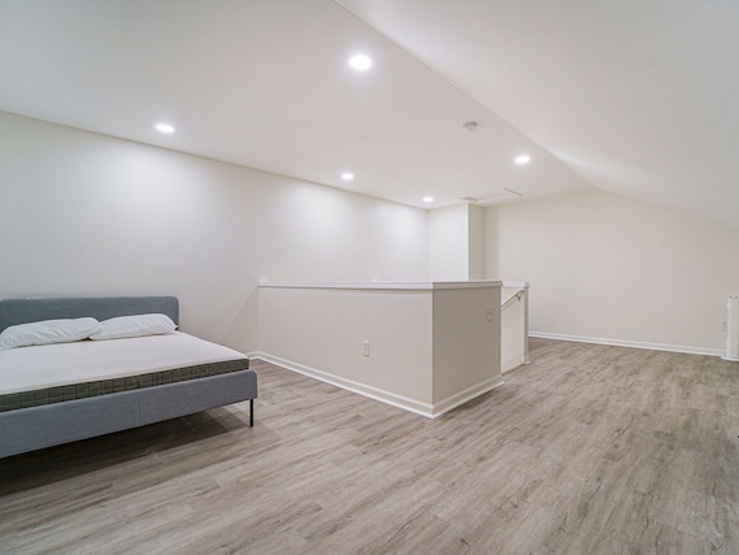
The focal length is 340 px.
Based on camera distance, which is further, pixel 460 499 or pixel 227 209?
pixel 227 209

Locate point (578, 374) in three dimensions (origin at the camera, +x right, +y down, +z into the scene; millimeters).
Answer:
(2313, 1074, 3698)

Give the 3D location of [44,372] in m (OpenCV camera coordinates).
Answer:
(-1.86, 0.54, 2.01)

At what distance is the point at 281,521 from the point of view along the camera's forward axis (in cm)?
150

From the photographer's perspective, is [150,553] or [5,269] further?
[5,269]

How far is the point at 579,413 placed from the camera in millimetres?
2623

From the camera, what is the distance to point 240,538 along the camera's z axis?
4.59 ft

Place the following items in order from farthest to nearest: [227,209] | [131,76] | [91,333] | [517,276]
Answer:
[517,276] → [227,209] → [91,333] → [131,76]

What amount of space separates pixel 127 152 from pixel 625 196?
6825 millimetres

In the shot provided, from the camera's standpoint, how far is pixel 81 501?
1663mm

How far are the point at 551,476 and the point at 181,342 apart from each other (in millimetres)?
2848

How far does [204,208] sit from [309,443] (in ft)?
10.7

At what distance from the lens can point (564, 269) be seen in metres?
5.95

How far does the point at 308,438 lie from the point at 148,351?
1.36m

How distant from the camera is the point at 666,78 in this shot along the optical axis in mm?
1654

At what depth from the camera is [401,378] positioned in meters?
2.76

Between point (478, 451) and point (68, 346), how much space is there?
318 centimetres

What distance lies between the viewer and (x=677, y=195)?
379 centimetres

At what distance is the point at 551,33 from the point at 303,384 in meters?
3.29

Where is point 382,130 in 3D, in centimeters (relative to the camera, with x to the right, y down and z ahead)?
(14, -148, 343)

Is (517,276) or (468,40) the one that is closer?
(468,40)

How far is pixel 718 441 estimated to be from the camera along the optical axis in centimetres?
217

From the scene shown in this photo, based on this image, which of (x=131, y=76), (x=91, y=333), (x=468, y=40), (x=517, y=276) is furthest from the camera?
(x=517, y=276)
